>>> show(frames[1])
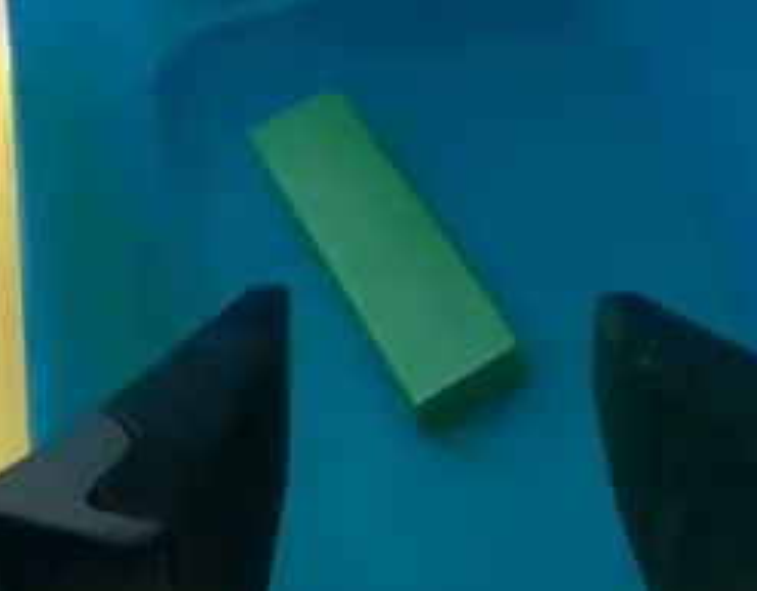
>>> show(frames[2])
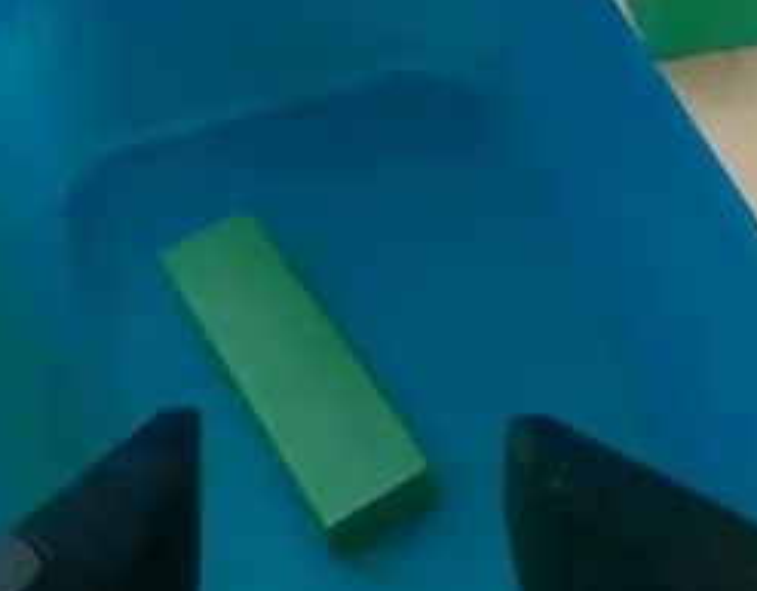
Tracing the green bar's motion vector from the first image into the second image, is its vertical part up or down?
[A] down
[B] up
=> A
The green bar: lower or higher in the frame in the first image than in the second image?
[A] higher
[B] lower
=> A
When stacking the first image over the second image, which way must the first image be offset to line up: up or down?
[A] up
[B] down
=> B
